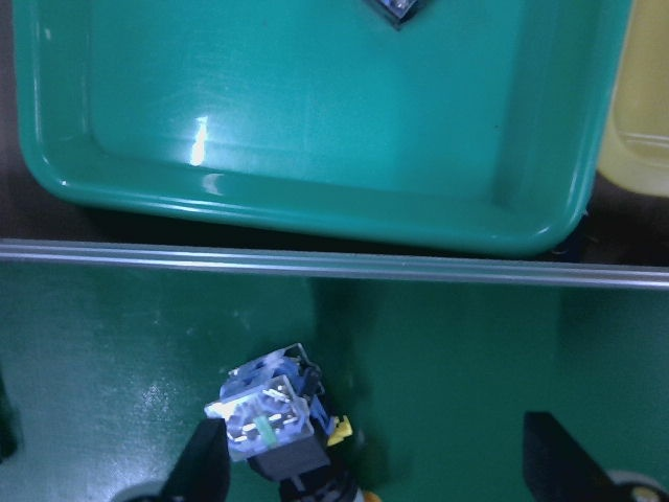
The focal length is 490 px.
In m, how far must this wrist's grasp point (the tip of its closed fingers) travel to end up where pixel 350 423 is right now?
0.04

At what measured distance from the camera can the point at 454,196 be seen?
0.766ft

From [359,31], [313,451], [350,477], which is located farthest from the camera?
[359,31]

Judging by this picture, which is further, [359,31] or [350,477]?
[359,31]

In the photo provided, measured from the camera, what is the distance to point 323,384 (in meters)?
0.19

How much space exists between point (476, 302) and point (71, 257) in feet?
0.51

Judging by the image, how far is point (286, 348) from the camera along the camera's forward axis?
18.8 centimetres

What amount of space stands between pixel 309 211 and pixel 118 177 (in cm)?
9.3

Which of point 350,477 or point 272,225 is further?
point 272,225

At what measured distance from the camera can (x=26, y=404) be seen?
0.644 feet

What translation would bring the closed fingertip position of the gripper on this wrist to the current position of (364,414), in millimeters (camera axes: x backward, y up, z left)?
(-34, -8, 1)

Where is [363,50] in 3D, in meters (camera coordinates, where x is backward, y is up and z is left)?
(-0.220, 0.091, -0.012)

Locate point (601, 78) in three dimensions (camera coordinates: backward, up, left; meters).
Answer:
(-0.195, 0.069, -0.106)

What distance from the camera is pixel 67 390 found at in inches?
7.68

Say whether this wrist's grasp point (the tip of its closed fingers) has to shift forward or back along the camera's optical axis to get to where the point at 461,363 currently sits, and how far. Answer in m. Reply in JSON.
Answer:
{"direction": "forward", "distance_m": 0.027}

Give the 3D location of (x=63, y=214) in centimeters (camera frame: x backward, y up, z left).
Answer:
(-25.1, 1.9, 14.2)

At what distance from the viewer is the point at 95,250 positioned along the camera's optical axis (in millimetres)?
197

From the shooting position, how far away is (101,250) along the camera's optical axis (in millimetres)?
198

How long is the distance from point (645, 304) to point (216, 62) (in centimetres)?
20.6

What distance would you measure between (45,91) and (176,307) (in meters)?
0.12

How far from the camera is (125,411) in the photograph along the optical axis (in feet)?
0.65

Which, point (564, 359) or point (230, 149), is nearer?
point (564, 359)

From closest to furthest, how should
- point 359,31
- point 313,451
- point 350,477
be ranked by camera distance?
point 313,451 < point 350,477 < point 359,31

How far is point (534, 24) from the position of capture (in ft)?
0.69

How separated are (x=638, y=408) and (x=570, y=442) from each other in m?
0.09

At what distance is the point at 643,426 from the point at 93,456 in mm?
223

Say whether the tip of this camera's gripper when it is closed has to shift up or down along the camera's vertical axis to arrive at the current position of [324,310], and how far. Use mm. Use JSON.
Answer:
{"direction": "up", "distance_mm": 35}
